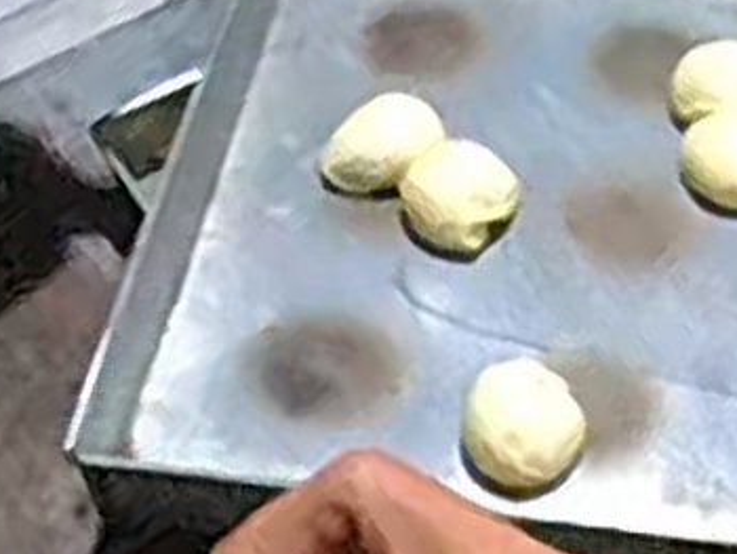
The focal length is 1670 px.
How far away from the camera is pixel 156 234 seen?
86.7cm

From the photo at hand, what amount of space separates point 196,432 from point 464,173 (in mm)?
197

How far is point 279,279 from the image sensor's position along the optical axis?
2.946ft

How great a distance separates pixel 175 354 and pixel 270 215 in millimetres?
97

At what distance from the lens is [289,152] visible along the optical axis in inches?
37.34

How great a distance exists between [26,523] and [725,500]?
1.156 feet

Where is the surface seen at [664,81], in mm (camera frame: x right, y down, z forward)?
(172, -114, 957)

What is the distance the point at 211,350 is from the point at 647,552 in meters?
0.260

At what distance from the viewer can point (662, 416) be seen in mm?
818

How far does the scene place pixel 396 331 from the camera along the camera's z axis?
2.852ft

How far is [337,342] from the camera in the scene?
87.0cm

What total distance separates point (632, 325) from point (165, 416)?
239 millimetres

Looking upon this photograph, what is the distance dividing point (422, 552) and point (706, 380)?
1.712 ft

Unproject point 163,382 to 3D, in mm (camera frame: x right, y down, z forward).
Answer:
(-102, 52, 866)

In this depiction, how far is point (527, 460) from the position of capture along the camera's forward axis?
778 millimetres

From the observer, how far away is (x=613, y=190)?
0.910m

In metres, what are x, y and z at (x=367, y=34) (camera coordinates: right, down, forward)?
(-0.001, -0.146, 1.005)

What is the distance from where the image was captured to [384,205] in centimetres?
91.8
